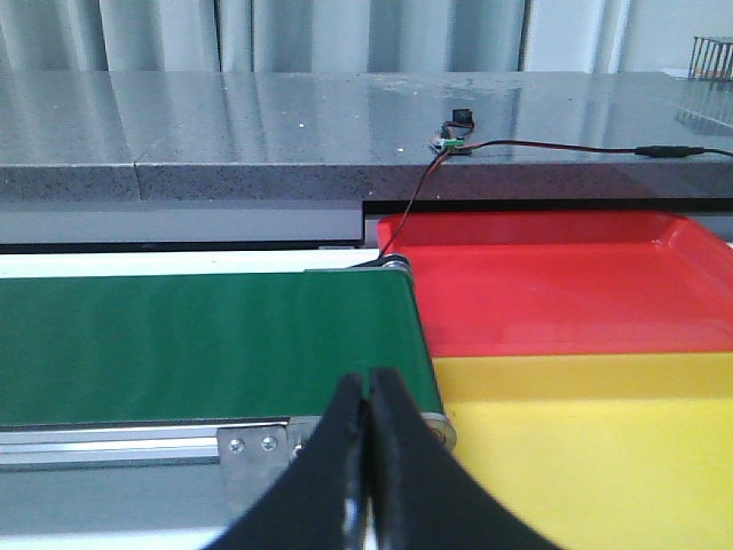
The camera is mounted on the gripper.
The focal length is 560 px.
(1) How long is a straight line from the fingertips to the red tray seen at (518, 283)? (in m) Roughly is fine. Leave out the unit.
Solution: 0.44
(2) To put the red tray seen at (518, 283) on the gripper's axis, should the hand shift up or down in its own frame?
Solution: down
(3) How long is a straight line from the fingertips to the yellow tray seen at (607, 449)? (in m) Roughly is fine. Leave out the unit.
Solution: 0.28
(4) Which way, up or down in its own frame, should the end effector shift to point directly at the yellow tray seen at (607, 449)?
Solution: down
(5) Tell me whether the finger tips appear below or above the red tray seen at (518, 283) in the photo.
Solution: below
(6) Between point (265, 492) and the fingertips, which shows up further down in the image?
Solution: point (265, 492)
